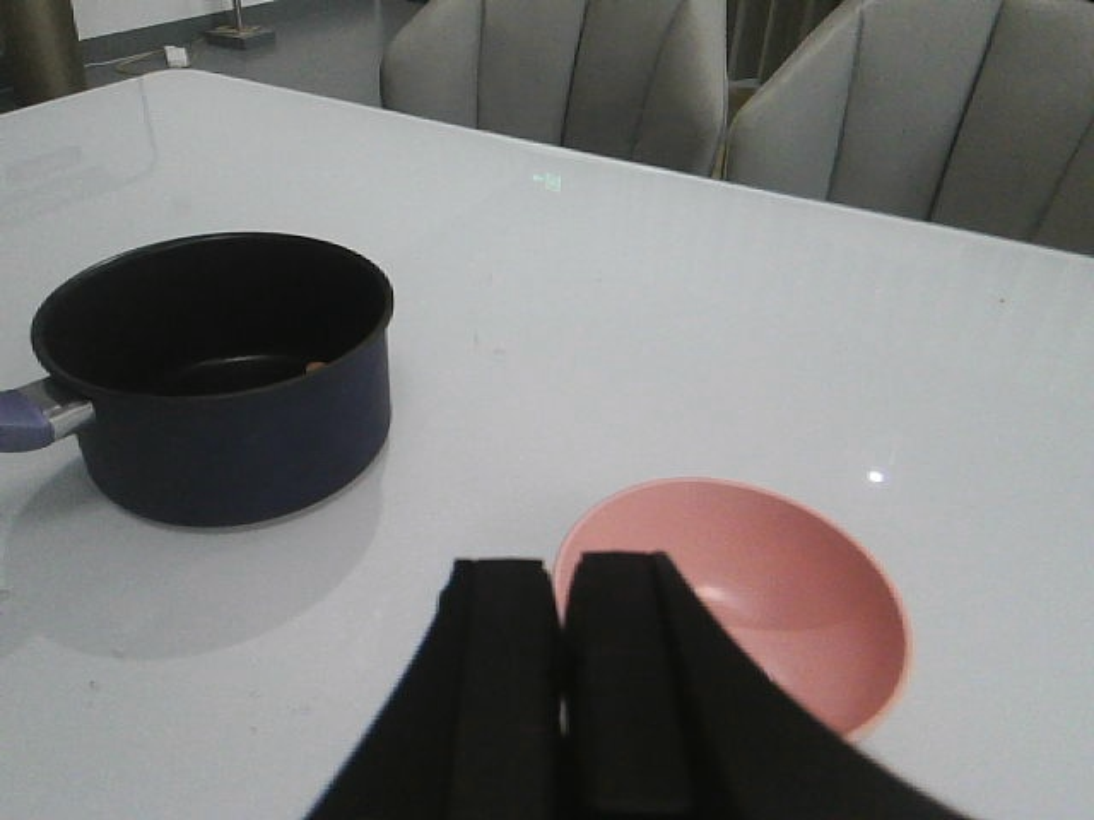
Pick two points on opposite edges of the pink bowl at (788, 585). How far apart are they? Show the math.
Actual size ≈ 13.2 cm
Opposite edges: (584, 515), (907, 657)
Size in pixels = √((907 - 584)² + (657 - 515)²) = 353 px
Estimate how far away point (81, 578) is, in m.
0.387
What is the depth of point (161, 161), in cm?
82.2
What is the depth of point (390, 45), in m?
1.154
